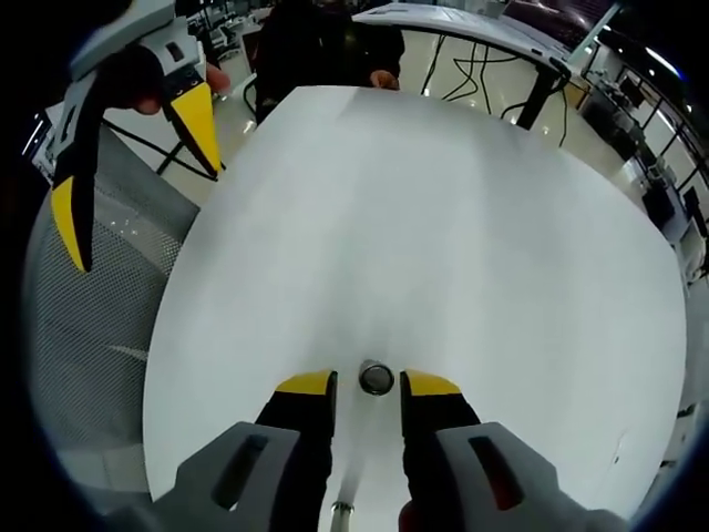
How far would I have to move to get from the spot at pixel (476, 207) to the metal pin located at (377, 378) in a straight line?
1) 359 mm
2) 171 mm
2)
How far would I have to move to get from the spot at pixel (391, 126) to the spot at pixel (222, 274) in a straight line?
1) 241 mm
2) 375 mm
1)
How far would I have to move to get from the spot at pixel (465, 336) to the spot at pixel (534, 370) in a straight line?
1) 160 mm
2) 76 mm
3) 17 mm
4) 36 mm
2)
How far would I have to move to get from the spot at pixel (514, 222) to the spot at pixel (509, 225) in a straight line?
10 mm
